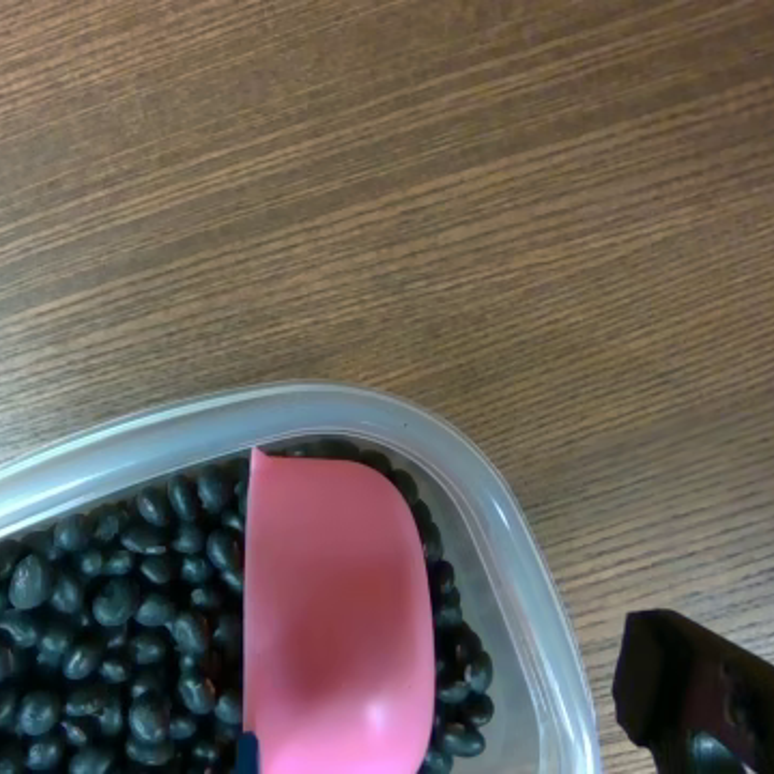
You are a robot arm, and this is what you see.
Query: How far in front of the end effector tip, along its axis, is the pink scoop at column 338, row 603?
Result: 3.0 centimetres.
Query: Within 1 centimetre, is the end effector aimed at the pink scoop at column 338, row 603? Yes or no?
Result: No.
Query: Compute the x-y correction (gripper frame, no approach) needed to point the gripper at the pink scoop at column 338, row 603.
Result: 0.7 centimetres right / 2.1 centimetres down.
